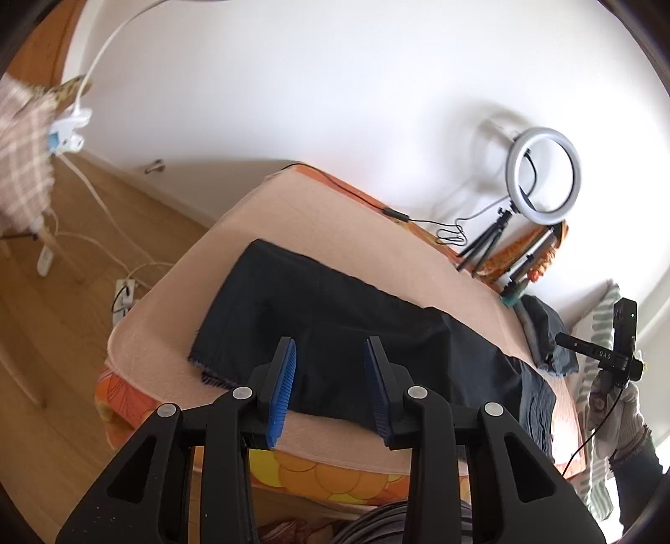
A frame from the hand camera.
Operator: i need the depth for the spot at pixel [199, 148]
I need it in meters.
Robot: 0.646 meters
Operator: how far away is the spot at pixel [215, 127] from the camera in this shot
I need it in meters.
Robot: 0.602 meters
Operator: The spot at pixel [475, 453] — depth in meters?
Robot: 0.052 meters
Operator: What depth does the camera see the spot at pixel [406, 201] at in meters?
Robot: 0.654 meters
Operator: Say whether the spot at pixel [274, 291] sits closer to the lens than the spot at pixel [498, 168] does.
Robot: yes
